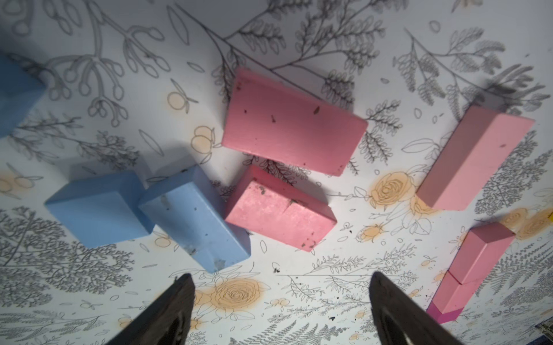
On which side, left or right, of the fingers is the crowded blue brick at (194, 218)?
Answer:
left
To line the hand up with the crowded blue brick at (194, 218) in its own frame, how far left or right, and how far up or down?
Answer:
left 43 mm, then up 24 mm
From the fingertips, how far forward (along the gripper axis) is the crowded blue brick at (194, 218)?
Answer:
15 mm
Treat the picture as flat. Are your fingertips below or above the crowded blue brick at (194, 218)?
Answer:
below
